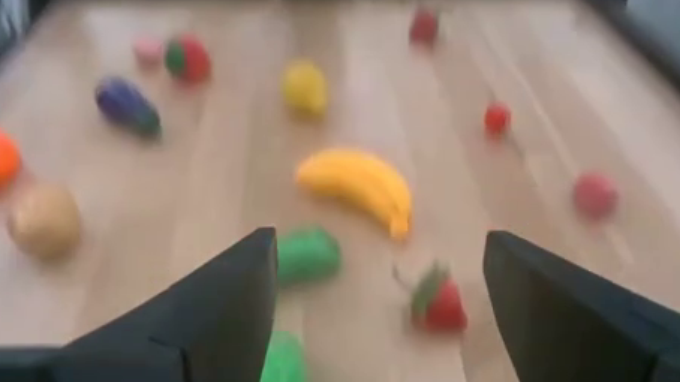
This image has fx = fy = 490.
Operator: distance from point (265, 17) to point (450, 95)? Give it in cm. A rough figure will do.
Robot: 27 centimeters
Operator: What distance is point (483, 331) from the camera at? Give it in cm. A rough figure will do.
Robot: 30 centimeters
Operator: Let me know the depth of point (265, 17). Give it in cm. A rough figure will do.
Robot: 61 centimeters
Operator: I'd like the distance from the camera to point (128, 26). Give it in cm. A rough figure will do.
Robot: 59 centimeters
Operator: Camera-to-point (450, 95) range? Give it in cm. A rough figure will do.
Robot: 49 centimeters
Operator: Compute the norm of the vector from point (78, 244) to point (255, 342). Give it in cm. A rough figure will do.
Robot: 31 centimeters
Operator: Find the real distance, not the image one, between point (331, 50) and point (483, 331). Give it in cm. A rough figure will do.
Robot: 37 centimeters
Operator: quick q: point (255, 342) under 20 centimeters from the cam? Write 1 for yes and 0 for no.
Robot: 1
